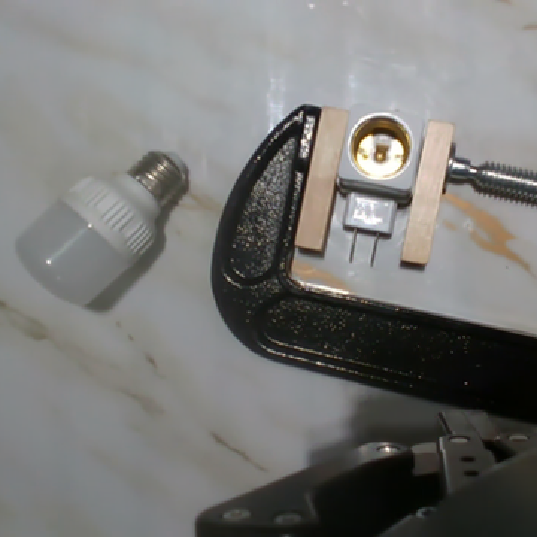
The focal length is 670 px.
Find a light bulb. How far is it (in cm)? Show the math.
Position in the image: (100, 224)
Endpoints: (43, 284), (172, 155)
Size in pixels = √((172 - 43)² + (284 - 155)²) = 182 px
True size ≈ 9.2 cm
Distance = focal length × true size / size in pixels = 670 × 9.2 / 182 = 33.9 cm
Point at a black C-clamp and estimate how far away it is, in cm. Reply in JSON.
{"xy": [460, 351], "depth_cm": 36.3}
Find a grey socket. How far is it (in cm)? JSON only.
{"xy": [381, 149], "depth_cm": 35.2}
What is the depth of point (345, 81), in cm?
37.7
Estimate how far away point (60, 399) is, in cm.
37.9
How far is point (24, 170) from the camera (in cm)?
37.9
